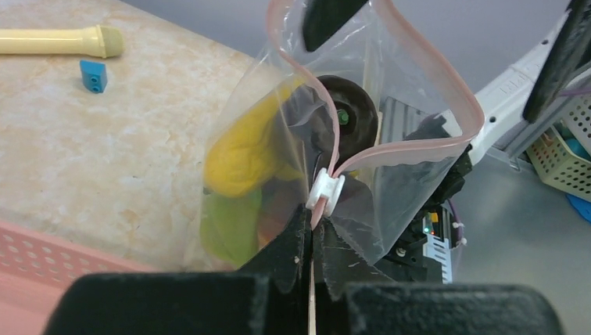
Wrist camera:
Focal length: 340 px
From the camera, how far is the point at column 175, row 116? 51.8 centimetres
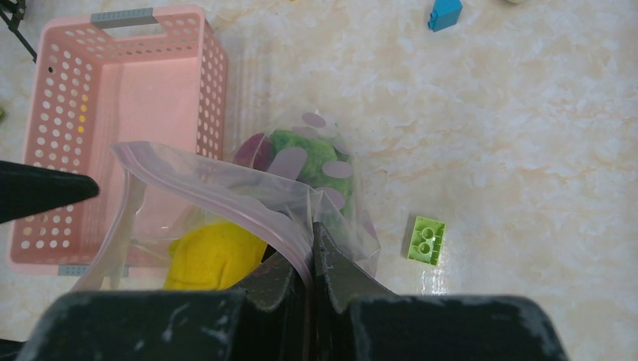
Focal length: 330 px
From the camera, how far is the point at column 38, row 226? 37.3 centimetres
